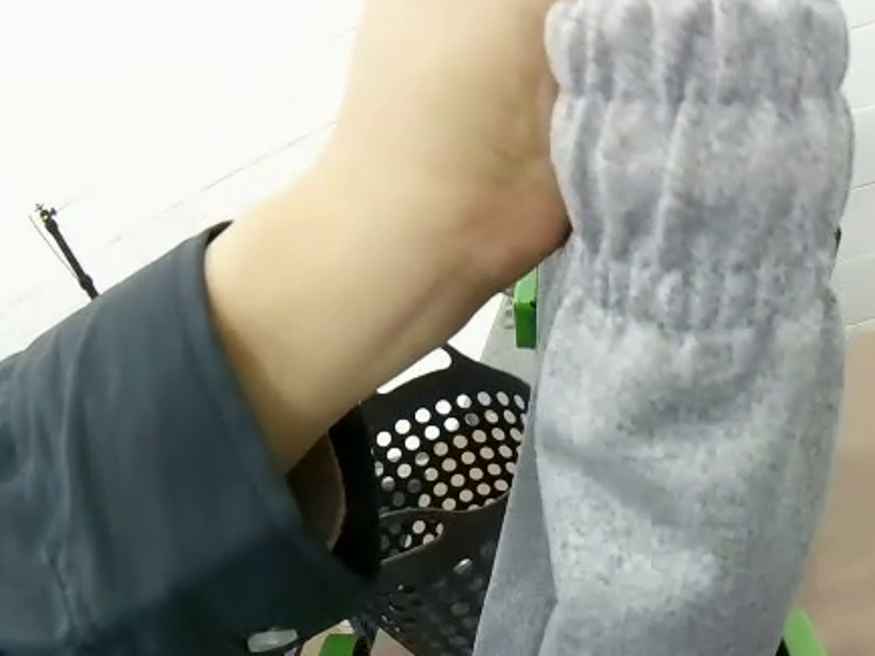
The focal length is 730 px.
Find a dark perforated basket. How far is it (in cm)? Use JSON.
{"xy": [446, 428], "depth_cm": 72.3}
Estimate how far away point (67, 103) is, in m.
1.719
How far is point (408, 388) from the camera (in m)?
0.711
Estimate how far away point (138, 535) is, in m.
0.133
